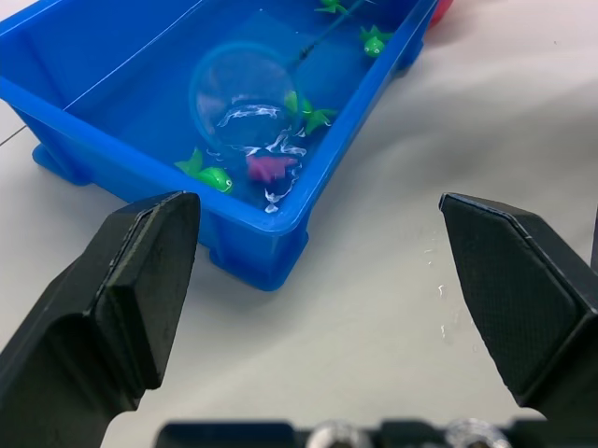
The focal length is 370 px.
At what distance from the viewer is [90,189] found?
228 mm

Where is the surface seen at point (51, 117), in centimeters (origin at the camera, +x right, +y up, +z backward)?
(-11.1, 4.8, -16.5)

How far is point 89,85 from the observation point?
0.768ft

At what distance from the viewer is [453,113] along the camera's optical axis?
0.950 ft

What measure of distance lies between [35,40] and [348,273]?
21.2 centimetres

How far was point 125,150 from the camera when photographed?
160 mm

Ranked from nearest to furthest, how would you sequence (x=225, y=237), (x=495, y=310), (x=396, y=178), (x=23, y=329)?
(x=23, y=329), (x=495, y=310), (x=225, y=237), (x=396, y=178)

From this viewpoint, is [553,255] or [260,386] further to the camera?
[260,386]

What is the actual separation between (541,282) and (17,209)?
0.263 m

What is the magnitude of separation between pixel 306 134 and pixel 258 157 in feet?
0.129

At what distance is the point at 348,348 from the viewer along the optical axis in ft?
0.646

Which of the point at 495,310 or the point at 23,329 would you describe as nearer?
the point at 23,329

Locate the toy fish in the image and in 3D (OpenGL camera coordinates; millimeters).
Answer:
[266, 167], at (-18, 34, -223)

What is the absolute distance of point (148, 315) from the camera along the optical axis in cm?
6.3

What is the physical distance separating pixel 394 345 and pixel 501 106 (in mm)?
222

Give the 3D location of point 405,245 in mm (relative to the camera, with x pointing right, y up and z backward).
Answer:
(67, -13, -229)

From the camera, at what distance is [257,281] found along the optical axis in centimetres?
20.7

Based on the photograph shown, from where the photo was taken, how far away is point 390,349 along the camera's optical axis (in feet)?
0.648
